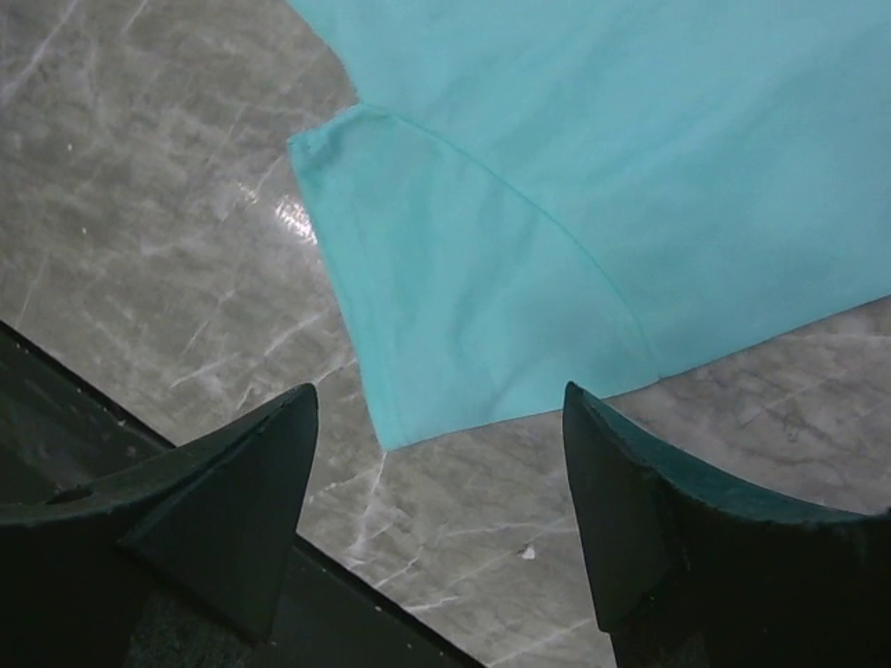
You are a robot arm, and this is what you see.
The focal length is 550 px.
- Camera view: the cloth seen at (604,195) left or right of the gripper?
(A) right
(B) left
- A
